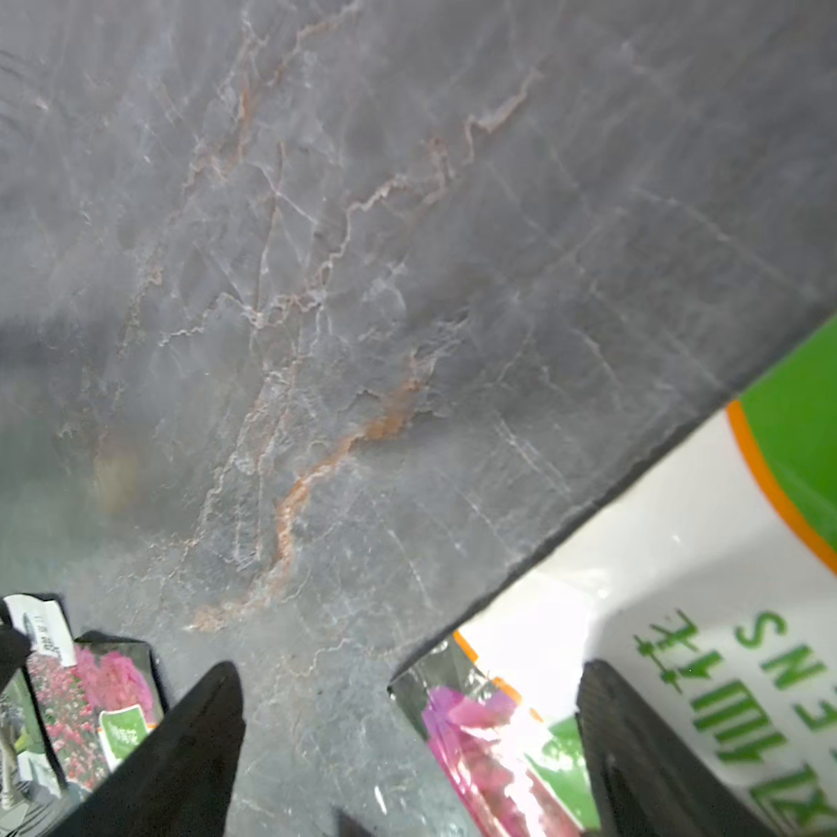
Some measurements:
Operator question: is the flower-field packet at <98, 702> to the gripper's left in this view?
(A) No
(B) Yes
=> (B) Yes
How far does the camera sit from the flower-field packet at <98, 702>?
(A) 542 mm
(B) 145 mm
(C) 280 mm
=> (C) 280 mm
